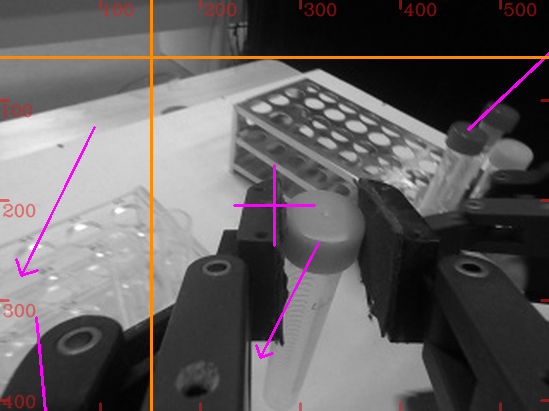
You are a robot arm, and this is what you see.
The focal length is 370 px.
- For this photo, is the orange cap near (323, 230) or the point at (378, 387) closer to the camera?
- the orange cap near (323, 230)
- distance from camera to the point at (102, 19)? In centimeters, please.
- 139.5 cm
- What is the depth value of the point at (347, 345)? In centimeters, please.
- 24.8 cm
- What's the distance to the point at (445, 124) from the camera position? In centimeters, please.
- 105.6 cm
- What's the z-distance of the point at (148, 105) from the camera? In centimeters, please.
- 47.6 cm
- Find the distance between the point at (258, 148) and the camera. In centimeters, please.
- 32.8 cm
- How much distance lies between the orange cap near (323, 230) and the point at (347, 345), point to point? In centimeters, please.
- 18.5 cm
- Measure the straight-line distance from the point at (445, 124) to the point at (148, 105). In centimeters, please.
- 87.7 cm
